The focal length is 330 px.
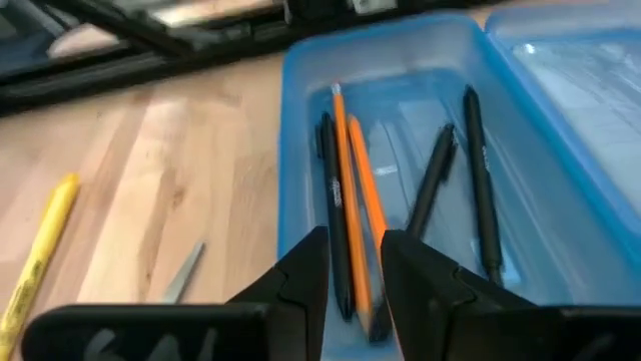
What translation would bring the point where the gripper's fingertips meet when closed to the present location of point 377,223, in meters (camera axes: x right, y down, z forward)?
(0.018, 0.004, 0.064)

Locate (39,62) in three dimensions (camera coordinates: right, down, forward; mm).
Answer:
(-310, -130, 349)

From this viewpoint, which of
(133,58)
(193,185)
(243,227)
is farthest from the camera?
(133,58)

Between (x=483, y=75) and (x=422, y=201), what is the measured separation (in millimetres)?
106

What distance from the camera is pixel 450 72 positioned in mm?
239

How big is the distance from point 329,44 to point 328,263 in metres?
0.198

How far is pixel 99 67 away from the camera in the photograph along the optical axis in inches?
12.99

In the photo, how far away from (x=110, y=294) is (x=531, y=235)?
0.764 ft

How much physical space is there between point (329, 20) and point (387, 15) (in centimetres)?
5.2

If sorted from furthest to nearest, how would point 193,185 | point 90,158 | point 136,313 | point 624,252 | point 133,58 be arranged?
point 133,58, point 90,158, point 193,185, point 624,252, point 136,313

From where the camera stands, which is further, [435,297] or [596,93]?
[596,93]

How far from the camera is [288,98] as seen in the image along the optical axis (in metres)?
0.227

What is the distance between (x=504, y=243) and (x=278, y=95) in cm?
19.6

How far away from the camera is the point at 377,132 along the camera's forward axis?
8.63 inches

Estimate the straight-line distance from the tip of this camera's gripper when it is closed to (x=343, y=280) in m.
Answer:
0.059

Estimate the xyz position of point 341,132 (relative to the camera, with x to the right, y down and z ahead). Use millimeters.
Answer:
(12, -33, 218)

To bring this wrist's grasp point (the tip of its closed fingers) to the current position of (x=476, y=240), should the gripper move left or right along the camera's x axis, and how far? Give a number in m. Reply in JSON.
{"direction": "right", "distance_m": 0.067}

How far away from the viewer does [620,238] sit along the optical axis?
0.147 m

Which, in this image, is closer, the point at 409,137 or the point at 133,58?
the point at 409,137

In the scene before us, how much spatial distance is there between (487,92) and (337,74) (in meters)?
0.108

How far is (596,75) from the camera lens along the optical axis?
8.47 inches

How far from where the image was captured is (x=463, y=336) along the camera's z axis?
2.21 inches

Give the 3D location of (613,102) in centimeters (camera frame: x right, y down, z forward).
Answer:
(18.1, -4.9, 20.0)

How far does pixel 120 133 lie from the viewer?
11.02 inches

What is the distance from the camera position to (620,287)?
139 millimetres

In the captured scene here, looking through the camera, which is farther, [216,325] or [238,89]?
[238,89]

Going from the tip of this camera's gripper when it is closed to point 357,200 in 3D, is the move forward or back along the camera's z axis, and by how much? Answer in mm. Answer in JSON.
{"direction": "forward", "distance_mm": 82}
